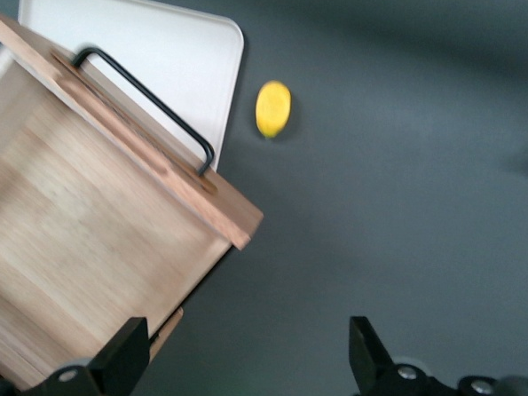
does the handle at [82, 56] fall within 20 cm of gripper tips
Return a boolean.
=> false
